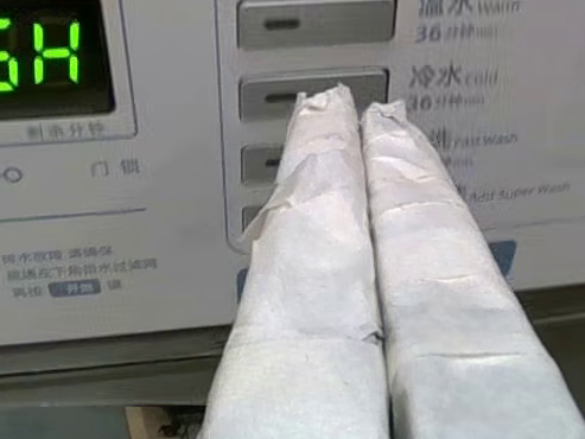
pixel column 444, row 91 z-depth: 0.147 m
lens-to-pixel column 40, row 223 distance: 0.150 m
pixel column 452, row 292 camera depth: 0.098 m
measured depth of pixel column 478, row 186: 0.168 m
